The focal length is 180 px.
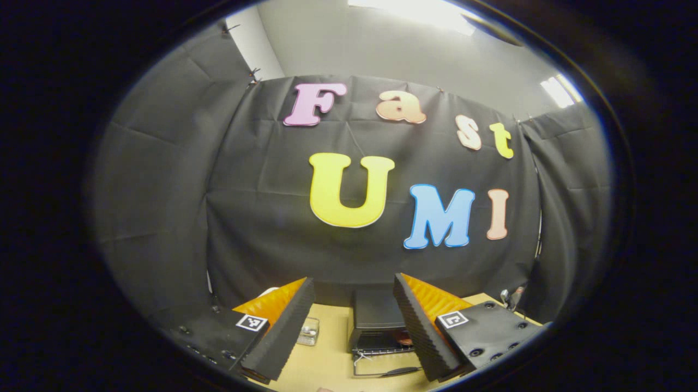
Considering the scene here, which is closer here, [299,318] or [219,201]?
[299,318]

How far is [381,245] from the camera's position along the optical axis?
66.0cm

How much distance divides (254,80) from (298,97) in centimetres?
46.2

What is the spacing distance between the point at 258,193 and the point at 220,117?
544 millimetres

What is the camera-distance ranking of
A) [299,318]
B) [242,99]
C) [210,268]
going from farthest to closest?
1. [242,99]
2. [210,268]
3. [299,318]

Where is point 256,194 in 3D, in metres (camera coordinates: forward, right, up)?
(0.659, -0.396, 0.026)

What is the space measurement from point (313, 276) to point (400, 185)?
0.560m

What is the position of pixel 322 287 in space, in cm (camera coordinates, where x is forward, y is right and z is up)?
(65.1, -11.8, -42.8)

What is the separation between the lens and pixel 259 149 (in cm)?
69.6

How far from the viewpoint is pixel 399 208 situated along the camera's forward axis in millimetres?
685

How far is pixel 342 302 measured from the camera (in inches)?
25.84

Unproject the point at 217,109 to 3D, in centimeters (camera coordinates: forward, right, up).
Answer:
(58.7, -68.7, 53.4)

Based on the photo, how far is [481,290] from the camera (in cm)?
65.3

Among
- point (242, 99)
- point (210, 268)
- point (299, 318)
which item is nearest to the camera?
point (299, 318)

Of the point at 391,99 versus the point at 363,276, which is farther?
the point at 391,99

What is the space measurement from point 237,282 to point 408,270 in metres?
0.815

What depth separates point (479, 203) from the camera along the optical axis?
70.3 cm

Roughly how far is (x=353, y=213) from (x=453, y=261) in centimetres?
53.8

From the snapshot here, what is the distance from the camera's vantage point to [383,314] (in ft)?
1.263

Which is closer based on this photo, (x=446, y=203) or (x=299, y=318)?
(x=299, y=318)

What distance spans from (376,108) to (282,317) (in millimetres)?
916

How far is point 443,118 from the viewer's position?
2.465ft

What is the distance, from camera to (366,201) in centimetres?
67.6
